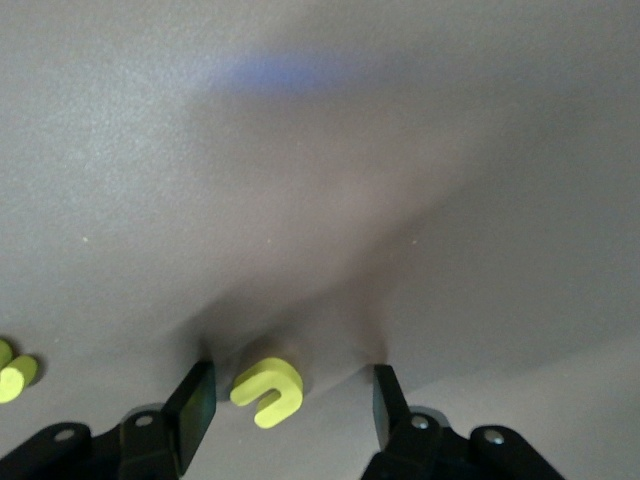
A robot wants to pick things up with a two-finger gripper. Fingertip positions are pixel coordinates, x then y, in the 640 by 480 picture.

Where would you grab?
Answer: [[226, 415], [319, 357]]

